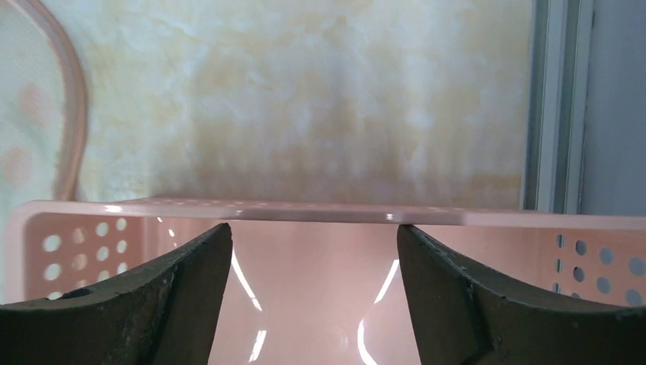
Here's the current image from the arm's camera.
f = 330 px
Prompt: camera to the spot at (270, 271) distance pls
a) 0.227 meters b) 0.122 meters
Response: a

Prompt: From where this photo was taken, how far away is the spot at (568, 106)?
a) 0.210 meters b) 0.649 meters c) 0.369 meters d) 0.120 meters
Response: a

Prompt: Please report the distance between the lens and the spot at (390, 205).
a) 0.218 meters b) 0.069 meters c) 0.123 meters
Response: a

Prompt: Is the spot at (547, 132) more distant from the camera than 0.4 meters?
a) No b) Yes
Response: a

